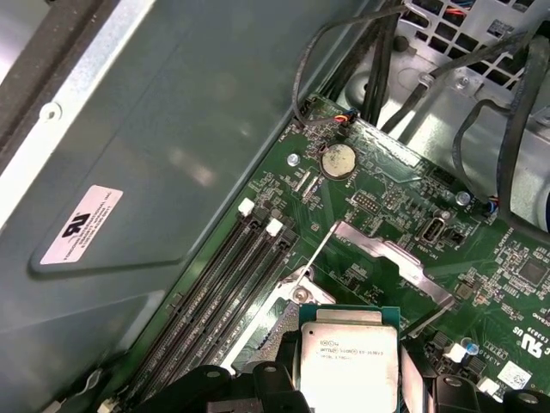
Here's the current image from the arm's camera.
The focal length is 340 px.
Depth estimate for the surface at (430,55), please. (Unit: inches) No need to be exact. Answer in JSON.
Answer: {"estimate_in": 8}
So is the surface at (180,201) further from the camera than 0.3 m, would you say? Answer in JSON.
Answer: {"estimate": false}
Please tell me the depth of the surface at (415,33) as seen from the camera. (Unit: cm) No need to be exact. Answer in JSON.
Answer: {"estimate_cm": 21}
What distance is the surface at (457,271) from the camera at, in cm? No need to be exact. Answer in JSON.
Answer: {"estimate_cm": 19}
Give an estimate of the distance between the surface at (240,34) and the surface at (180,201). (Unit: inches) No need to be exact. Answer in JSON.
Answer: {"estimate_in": 3}
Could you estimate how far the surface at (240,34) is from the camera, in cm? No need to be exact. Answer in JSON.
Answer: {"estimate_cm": 12}
